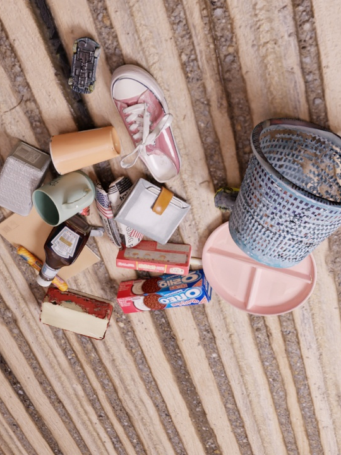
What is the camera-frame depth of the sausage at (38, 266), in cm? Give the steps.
Edge pixels: (16, 247), (67, 290)
Actual size parallel to the image plane: about 15.5 cm
Size in the image = sqrt((67 - 16)^2 + (290 - 247)^2) = 67 px
Focal length: about 580 px
Distance = focal length * actual size / size in the image = 580 * 15.5 / 67 = 134.2 cm
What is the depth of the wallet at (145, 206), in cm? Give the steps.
Edge pixels: (126, 196), (176, 228)
Actual size parallel to the image plane: about 11.9 cm
Size in the image = sqrt((176 - 126)^2 + (228 - 196)^2) = 59 px
Distance = focal length * actual size / size in the image = 580 * 11.9 / 59 = 117.0 cm
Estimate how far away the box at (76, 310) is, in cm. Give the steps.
Edge pixels: (42, 302), (109, 322)
Actual size parallel to the image plane: about 16.9 cm
Size in the image = sqrt((109 - 42)^2 + (322 - 302)^2) = 70 px
Distance = focal length * actual size / size in the image = 580 * 16.9 / 70 = 140.0 cm
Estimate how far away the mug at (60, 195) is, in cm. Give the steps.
Edge pixels: (37, 212), (93, 182)
Actual size parallel to the image plane: about 12.6 cm
Size in the image = sqrt((93 - 37)^2 + (212 - 182)^2) = 64 px
Distance = focal length * actual size / size in the image = 580 * 12.6 / 64 = 114.2 cm
